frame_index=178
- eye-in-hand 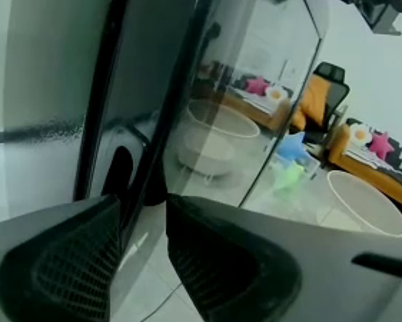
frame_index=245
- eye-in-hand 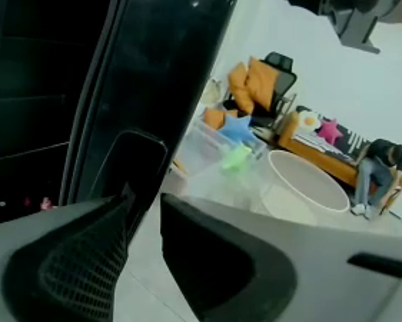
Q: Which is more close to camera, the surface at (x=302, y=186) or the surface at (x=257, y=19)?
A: Of the surface at (x=302, y=186) and the surface at (x=257, y=19), the camera is closer to the surface at (x=302, y=186).
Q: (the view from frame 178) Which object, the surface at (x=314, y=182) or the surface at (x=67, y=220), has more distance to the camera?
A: Given the surface at (x=314, y=182) and the surface at (x=67, y=220), the farther one from the lens is the surface at (x=314, y=182).
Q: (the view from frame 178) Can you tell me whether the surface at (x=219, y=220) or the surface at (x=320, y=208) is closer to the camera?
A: The surface at (x=219, y=220) and the surface at (x=320, y=208) differ in depth, and the closer of them is the surface at (x=219, y=220).
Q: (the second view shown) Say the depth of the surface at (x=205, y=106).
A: The surface at (x=205, y=106) sits 2.13 m from the camera.
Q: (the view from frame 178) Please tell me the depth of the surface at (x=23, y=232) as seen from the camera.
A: Along the camera's viewing axis, the surface at (x=23, y=232) is 0.06 m out.
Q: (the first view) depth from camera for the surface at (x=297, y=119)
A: The depth of the surface at (x=297, y=119) is 2.13 m.
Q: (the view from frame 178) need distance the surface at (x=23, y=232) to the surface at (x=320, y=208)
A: The Euclidean distance from the surface at (x=23, y=232) to the surface at (x=320, y=208) measures 1.58 m.
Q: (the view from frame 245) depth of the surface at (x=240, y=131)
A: From where the picture was taken, the surface at (x=240, y=131) is about 2.01 m away.
